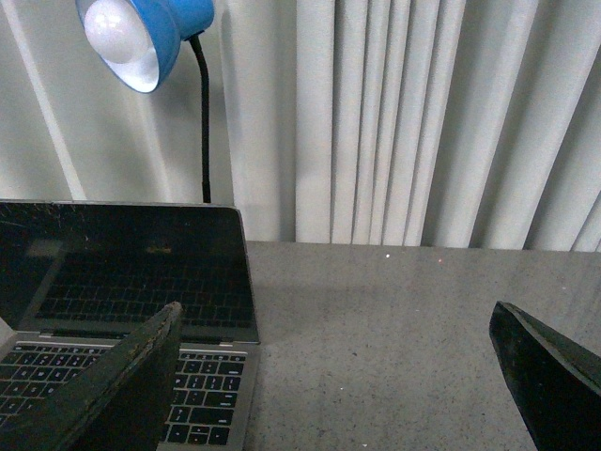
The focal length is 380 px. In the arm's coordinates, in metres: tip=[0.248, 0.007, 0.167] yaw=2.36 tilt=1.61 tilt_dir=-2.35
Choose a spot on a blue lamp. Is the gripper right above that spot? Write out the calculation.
Blue lamp: pixel (146, 33)
Where the gripper would land: below the picture
Error right in the picture ≈ -0.152 m
Error up in the picture ≈ 0.316 m
Picture right, in the arm's axes = (cos(yaw), sin(yaw)) = (cos(2.36), sin(2.36)) = (-0.710, 0.704)
Picture up, in the arm's axes = (-sin(yaw), cos(yaw)) = (-0.704, -0.710)
Move = error right × picture right + error up × picture up = -0.152 × (-0.710, 0.704) + 0.316 × (-0.704, -0.710) = (-0.115, -0.331) m
Target = tip + move = (0.248, 0.007) + (-0.115, -0.331) = (0.133, -0.324) m
Distance to move = √((-0.115)² + (-0.331)²) = 0.350 m
Lined up (within 0.02 m)? 0.350 ≥ 0.02, so no
